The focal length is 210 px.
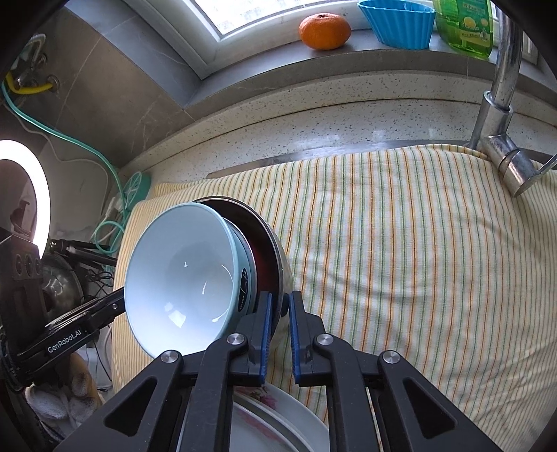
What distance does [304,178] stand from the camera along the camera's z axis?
220mm

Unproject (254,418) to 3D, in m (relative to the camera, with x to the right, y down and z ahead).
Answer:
(-0.017, 0.122, 0.111)

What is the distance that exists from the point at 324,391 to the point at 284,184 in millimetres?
208

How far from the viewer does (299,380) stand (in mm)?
65

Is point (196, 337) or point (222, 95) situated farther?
point (222, 95)

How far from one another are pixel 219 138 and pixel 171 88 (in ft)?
0.477

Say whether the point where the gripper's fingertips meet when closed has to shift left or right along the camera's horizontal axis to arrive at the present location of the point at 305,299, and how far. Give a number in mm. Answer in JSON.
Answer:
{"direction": "right", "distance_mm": 20}

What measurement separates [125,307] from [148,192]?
393 mm

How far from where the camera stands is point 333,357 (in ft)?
0.224

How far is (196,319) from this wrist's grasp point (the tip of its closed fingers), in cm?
6.4

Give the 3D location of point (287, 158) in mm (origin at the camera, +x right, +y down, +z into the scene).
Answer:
(11, -112, 274)

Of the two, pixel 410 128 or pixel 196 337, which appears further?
pixel 410 128

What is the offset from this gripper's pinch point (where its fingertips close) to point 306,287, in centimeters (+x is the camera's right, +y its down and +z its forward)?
(2.2, 0.3, 5.0)

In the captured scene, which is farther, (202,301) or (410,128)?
(410,128)

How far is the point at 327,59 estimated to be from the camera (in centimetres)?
21.5

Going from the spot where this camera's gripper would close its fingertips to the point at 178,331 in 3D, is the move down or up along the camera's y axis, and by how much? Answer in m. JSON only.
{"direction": "down", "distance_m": 0.029}

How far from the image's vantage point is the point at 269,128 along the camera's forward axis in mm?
321

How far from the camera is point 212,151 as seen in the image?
0.365 meters

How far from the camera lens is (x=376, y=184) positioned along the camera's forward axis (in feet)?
0.610

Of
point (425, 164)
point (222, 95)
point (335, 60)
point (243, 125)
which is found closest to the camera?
point (425, 164)

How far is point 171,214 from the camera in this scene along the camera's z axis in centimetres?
14.8

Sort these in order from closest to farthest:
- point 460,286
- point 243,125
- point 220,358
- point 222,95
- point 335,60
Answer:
point 220,358
point 460,286
point 335,60
point 222,95
point 243,125

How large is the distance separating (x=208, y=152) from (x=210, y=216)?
0.975 ft

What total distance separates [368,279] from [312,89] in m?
0.276

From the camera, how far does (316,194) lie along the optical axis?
20.9 centimetres

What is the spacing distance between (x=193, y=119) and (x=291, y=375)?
1.432 ft

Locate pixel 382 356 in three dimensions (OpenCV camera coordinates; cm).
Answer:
(3.9, 4.4, 6.7)
